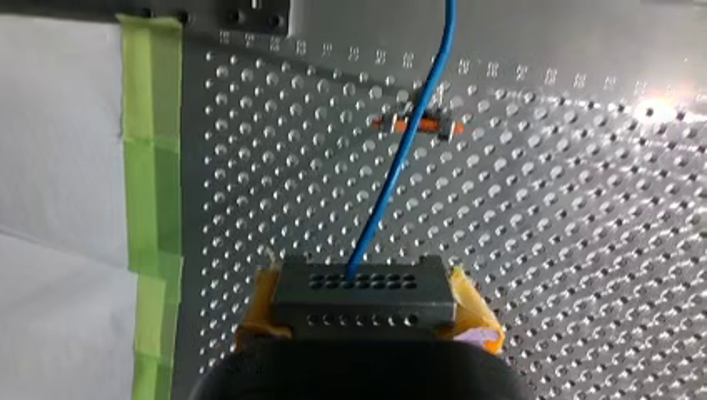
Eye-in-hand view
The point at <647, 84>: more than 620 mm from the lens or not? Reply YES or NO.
NO.

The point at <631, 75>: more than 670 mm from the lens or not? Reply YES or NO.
NO.

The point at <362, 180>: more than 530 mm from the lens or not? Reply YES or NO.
NO.

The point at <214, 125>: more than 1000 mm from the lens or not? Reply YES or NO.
NO.

